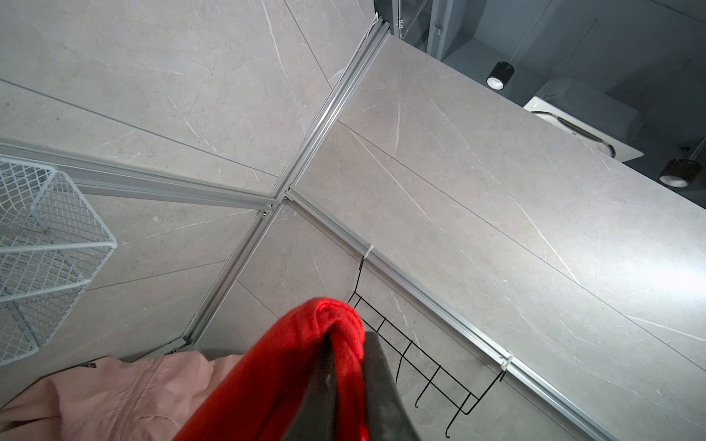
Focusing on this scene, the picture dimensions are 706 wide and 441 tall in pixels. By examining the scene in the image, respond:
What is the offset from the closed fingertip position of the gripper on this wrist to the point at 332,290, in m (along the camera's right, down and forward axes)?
(-0.051, 0.144, 0.550)

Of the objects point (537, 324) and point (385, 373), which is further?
point (537, 324)

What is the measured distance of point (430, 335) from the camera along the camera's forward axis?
585 mm

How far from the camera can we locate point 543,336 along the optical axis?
53.6 cm

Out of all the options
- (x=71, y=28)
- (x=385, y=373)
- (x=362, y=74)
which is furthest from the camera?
(x=362, y=74)

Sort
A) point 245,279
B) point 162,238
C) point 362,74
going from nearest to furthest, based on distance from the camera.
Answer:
point 162,238 < point 362,74 < point 245,279

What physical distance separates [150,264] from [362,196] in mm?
456

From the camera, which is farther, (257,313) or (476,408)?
(257,313)

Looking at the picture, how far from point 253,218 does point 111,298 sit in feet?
0.996

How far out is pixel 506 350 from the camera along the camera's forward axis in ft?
1.775

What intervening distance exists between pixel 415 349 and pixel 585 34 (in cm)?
323.0

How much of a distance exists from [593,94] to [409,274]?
2773 mm

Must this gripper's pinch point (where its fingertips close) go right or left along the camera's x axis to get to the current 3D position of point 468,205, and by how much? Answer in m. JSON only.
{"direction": "right", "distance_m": 0.274}

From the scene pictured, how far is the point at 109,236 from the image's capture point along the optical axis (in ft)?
0.726

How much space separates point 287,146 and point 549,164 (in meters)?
0.605

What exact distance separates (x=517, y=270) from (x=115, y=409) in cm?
76.8

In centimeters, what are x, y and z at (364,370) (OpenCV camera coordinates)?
(0.4, 4.8, 7.9)

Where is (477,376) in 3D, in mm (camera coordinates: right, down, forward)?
(282, 351, 556)

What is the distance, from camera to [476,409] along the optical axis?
555 millimetres

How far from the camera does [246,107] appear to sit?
16.98 inches

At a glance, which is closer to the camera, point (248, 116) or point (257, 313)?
point (248, 116)

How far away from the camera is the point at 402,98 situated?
0.633 meters

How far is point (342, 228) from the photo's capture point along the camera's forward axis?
618 mm

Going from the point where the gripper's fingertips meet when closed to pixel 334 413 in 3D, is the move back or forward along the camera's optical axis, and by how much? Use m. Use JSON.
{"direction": "back", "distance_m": 0.025}

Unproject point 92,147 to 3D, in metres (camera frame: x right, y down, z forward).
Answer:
(-0.296, -0.066, 0.280)

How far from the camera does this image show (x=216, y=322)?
70.8 centimetres

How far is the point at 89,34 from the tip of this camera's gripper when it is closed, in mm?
347
